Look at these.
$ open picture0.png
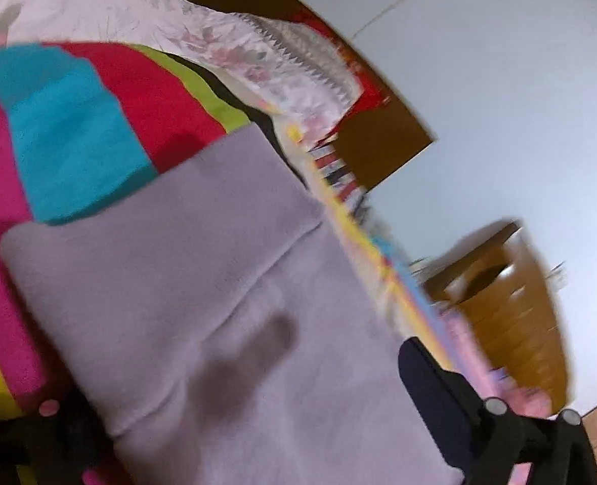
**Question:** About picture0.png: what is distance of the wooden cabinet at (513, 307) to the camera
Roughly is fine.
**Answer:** 1.42 meters

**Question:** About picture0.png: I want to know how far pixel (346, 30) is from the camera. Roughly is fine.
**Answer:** 1.28 meters

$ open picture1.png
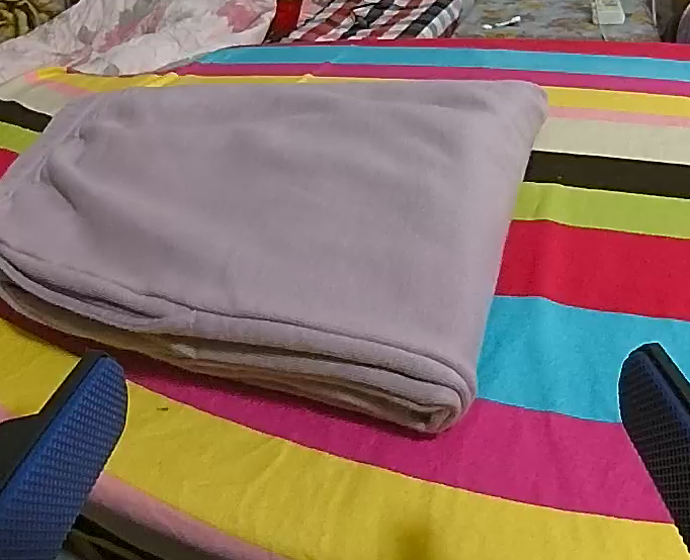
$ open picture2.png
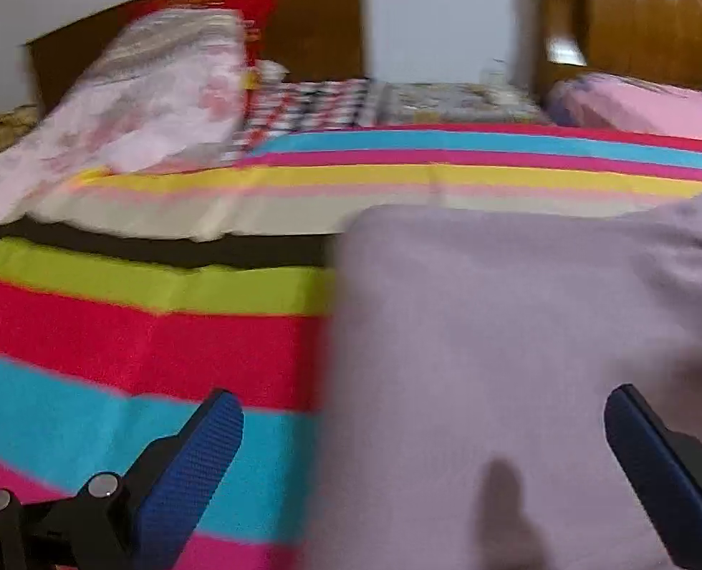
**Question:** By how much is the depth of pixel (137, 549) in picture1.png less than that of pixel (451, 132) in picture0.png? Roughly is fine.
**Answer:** 1.11 meters

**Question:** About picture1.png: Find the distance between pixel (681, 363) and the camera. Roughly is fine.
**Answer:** 0.23 meters

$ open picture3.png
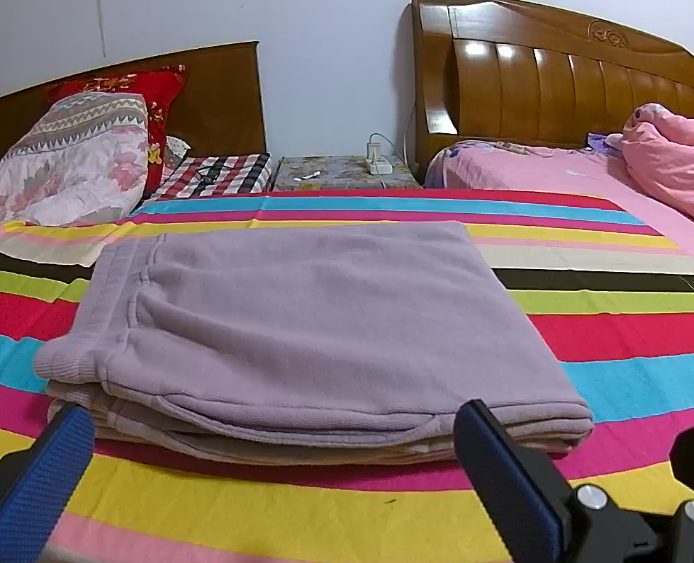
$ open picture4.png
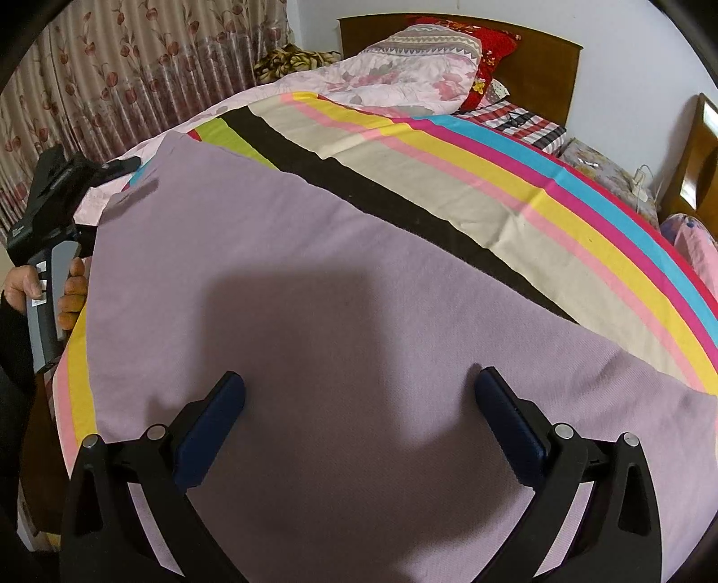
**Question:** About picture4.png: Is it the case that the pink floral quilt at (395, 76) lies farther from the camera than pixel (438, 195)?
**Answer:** yes

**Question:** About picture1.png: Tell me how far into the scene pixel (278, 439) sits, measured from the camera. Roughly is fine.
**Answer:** 0.24 meters

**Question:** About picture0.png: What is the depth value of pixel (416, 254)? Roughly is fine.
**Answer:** 1.62 meters

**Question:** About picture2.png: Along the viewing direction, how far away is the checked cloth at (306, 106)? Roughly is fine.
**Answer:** 1.24 meters

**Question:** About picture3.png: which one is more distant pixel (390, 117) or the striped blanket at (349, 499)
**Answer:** pixel (390, 117)

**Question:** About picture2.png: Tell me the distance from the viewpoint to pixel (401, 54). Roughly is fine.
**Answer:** 1.42 meters

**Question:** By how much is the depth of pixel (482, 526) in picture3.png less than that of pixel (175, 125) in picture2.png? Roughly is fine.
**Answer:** 0.71 meters

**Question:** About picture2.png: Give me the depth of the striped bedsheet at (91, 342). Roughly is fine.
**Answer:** 0.24 meters

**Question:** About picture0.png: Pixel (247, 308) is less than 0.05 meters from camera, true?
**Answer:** no

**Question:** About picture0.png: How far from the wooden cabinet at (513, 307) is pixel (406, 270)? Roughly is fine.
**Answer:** 1.43 meters

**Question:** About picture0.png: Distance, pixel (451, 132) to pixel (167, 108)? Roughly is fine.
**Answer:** 1.53 meters

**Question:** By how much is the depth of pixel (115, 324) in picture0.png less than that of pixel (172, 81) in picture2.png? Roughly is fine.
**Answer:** 0.93 meters

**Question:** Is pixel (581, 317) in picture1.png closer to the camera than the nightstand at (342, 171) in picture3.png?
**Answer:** yes

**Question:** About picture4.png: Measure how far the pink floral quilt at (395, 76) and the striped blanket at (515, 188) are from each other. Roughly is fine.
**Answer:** 0.94 meters

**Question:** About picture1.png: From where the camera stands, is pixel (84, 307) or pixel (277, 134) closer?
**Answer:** pixel (84, 307)

